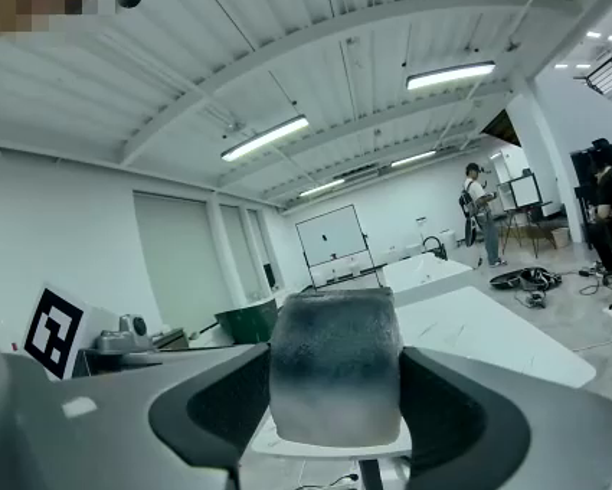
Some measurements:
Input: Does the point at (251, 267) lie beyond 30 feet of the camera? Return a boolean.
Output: False
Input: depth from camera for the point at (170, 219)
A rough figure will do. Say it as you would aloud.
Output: Eleven feet.
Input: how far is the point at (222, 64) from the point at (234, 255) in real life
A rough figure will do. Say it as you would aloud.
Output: Eleven feet.
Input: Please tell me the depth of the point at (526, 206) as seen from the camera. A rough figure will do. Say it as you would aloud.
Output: Seven feet.
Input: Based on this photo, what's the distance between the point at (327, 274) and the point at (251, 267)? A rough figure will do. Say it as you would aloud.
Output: Six feet.
